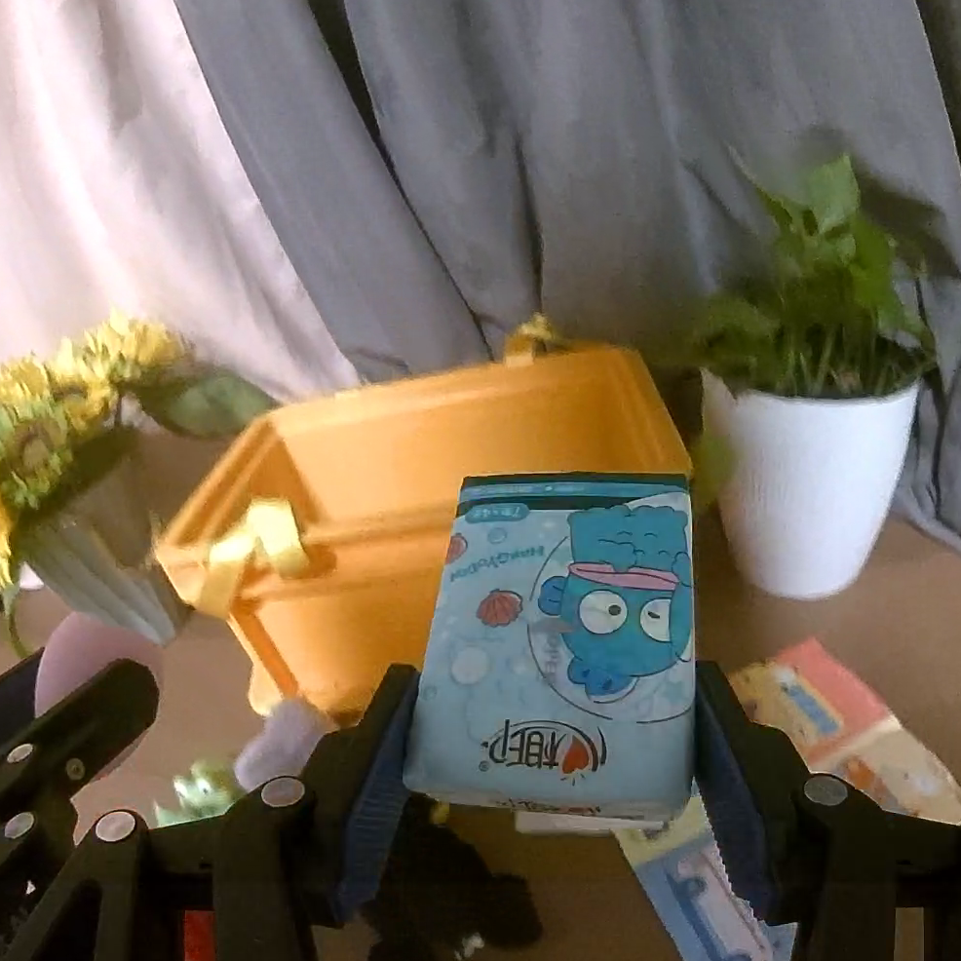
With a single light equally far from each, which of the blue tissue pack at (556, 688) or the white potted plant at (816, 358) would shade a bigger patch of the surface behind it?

the white potted plant

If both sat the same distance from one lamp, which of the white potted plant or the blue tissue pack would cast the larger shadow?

the white potted plant

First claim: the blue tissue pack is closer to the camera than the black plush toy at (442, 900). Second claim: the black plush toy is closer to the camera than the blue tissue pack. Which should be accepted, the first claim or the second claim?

the first claim

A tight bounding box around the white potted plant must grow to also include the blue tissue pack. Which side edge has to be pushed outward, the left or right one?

left

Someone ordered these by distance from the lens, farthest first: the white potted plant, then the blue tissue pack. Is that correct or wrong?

correct

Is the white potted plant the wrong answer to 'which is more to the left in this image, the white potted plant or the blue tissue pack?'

yes

